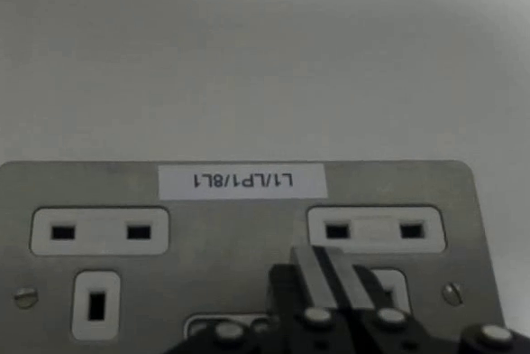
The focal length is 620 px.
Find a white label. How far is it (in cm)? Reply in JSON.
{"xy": [196, 180], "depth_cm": 18.9}
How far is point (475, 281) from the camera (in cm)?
17.7
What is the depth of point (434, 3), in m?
0.217
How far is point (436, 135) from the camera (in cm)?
19.6
